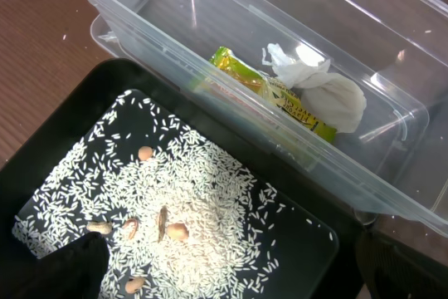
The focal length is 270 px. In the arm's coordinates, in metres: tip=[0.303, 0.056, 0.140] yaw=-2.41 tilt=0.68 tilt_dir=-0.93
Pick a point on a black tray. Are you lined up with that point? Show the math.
Black tray: pixel (0, 256)
Spot straight below the gripper: (215, 224)
Offset right in the picture ≈ -0.169 m
Offset up in the picture ≈ -0.024 m
Picture right, in the arm's axes = (cos(yaw), sin(yaw)) = (cos(-2.41), sin(-2.41)) = (-0.744, -0.668)
Picture up, in the arm's axes = (-sin(yaw), cos(yaw)) = (0.668, -0.744)
Move = offset right * picture right + offset up * picture up = -0.169 * (-0.744, -0.668) + (-0.024) * (0.668, -0.744) = (0.110, 0.131) m
Goal = tip + move = (0.303, 0.056) + (0.110, 0.131) = (0.413, 0.187) m
Length of the move = sqrt(0.110^2 + 0.131^2) = 0.171 m
Lined up (within 0.02 m)? 0.171 >= 0.02, so no
